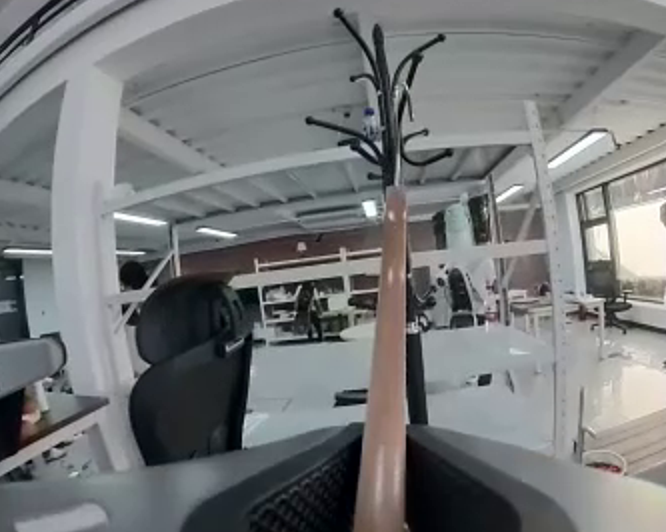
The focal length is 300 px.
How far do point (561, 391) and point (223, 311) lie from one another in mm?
1177

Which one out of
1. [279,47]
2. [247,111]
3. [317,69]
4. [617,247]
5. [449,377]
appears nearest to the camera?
[449,377]

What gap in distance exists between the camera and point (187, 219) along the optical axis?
71.99 inches

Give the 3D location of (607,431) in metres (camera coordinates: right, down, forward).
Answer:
(1.755, 1.101, 1.316)

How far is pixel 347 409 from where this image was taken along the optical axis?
1.626 meters

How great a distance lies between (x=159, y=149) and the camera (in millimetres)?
2527

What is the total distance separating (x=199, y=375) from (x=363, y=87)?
233.1 centimetres

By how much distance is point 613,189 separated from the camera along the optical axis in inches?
132.77

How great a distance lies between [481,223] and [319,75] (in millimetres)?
1720

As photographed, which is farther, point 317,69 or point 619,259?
point 619,259

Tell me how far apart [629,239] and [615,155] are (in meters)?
1.305

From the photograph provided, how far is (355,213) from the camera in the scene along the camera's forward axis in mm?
4421

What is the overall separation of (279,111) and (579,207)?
15.068ft

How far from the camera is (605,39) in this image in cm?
130.5

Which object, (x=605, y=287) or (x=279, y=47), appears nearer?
(x=279, y=47)

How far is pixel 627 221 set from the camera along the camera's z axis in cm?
319.6

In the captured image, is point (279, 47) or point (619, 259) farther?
point (619, 259)

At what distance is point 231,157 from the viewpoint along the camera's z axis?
332.7 cm

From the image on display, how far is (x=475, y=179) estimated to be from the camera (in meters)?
1.513

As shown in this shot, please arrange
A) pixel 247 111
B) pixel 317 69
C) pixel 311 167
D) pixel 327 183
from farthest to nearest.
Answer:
pixel 247 111
pixel 317 69
pixel 327 183
pixel 311 167

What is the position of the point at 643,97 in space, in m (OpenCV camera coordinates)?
(2.930, -1.764, 1.802)

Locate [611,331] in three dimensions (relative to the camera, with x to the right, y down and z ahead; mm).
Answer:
(4134, 968, 3307)

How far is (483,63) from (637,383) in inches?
124.52
